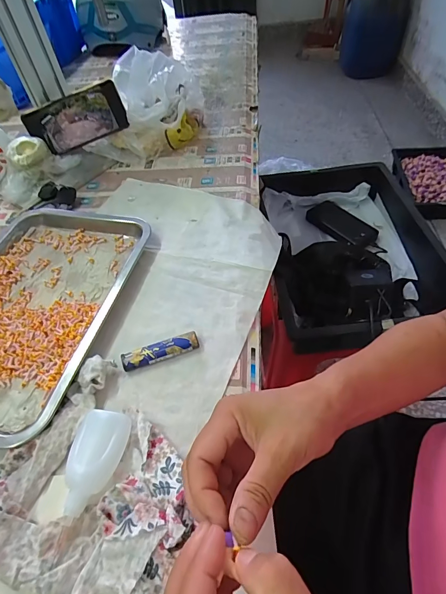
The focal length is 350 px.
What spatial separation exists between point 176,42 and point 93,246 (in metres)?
0.844

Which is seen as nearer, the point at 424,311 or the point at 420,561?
the point at 420,561

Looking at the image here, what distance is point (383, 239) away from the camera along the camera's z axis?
2.471 feet

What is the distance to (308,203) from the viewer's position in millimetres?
831

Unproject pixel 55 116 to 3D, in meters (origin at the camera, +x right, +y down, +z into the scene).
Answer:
(-0.284, -0.307, 0.597)

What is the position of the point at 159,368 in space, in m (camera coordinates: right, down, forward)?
(-0.065, 0.074, 0.361)

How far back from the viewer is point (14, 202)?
55.1 cm

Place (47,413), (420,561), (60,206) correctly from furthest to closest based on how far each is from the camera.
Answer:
1. (60,206)
2. (47,413)
3. (420,561)

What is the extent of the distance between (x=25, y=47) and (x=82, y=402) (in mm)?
563

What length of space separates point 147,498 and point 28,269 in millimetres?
339

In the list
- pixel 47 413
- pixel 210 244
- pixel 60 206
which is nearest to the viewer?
pixel 47 413

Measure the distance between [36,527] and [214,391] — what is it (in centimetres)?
17.5

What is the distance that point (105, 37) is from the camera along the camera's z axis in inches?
35.74

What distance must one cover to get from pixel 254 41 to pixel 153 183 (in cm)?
64.7

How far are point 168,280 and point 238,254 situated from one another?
0.311 feet

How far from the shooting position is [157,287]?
430 millimetres

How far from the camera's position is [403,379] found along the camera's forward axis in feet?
1.036

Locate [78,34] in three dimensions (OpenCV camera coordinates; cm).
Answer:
(-40.3, -73.2, 97.8)

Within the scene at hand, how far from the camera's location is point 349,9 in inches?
85.22

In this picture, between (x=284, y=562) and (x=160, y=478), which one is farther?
(x=160, y=478)

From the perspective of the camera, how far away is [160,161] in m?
0.614

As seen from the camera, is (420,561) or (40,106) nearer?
(420,561)

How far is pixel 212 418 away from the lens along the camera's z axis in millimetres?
246
